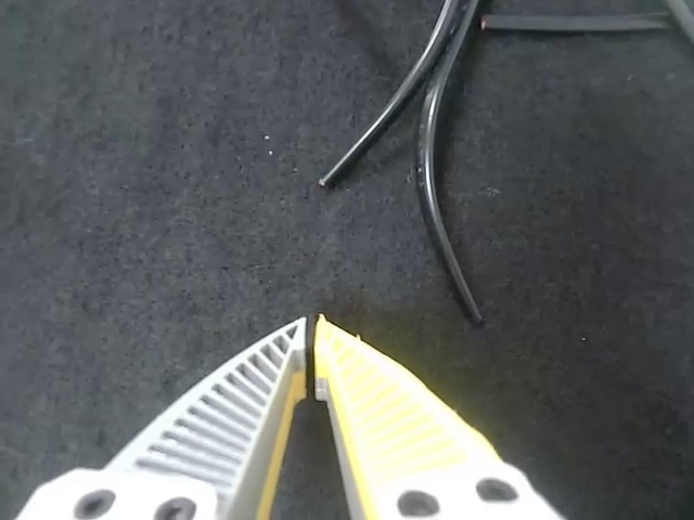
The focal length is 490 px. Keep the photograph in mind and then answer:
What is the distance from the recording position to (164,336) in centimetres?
13.3

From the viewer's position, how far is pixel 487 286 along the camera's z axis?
137mm

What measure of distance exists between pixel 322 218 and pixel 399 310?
0.033 meters

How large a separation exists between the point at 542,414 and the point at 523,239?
48 mm

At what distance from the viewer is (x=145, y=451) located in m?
0.082

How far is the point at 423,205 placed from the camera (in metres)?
0.138

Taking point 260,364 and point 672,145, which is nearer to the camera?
point 260,364

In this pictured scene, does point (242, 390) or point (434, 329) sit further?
point (434, 329)

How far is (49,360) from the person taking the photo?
132mm

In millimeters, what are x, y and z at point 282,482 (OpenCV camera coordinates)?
(-14, 60, 130)

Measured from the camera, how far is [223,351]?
0.133m

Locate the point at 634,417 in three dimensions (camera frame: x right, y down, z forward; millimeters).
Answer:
(82, 45, 135)

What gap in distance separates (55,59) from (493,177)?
12.8cm

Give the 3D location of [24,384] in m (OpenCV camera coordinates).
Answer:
(-0.082, 0.034, 0.131)

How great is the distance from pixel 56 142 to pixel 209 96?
4.4cm

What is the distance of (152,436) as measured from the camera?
8.5 centimetres

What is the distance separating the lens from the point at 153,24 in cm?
14.1

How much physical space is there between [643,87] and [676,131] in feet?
0.052

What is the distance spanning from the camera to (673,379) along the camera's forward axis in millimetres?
136

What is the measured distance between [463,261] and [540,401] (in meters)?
0.043

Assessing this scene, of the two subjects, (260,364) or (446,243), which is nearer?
(260,364)
